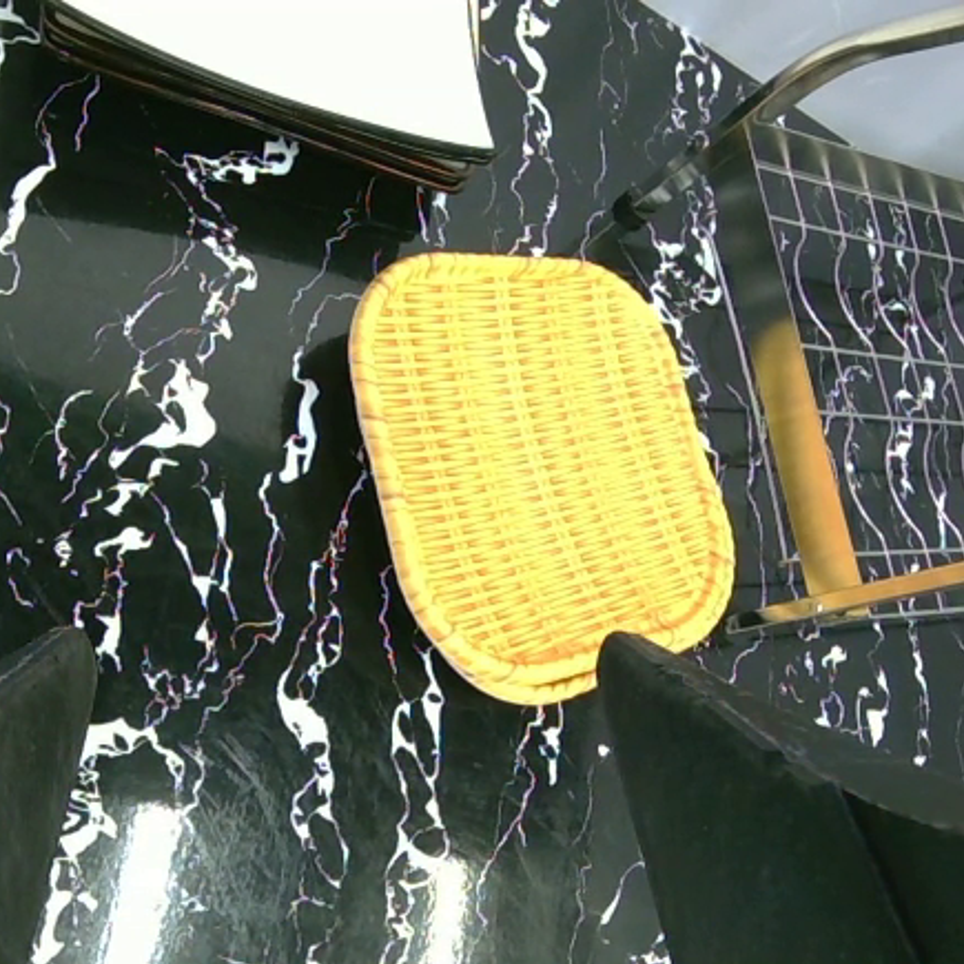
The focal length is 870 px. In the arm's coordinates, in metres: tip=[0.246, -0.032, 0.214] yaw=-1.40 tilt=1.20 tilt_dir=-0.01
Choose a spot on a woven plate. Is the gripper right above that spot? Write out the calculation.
Woven plate: at (555, 515)
Going straight down, the gripper lands at: (125, 728)
Offset right in the image ~ 0.190 m
Offset up in the image ~ 0.107 m
Image right, in the arm's axes = (cos(yaw), sin(yaw)) = (cos(-1.40), sin(-1.40)) = (0.170, -0.985)
Image up, in the arm's axes = (-sin(yaw), cos(yaw)) = (0.985, 0.170)
Move = offset right * image right + offset up * image up = 0.190 * (0.170, -0.985) + 0.107 * (0.985, 0.170) = (0.138, -0.169) m
New position = tip + move = (0.246, -0.032) + (0.138, -0.169) = (0.384, -0.201) m
Distance to move = sqrt(0.138**2 + (-0.169)**2) = 0.218 m
Lined up (within 0.02 m)? 0.218 >= 0.02, so no
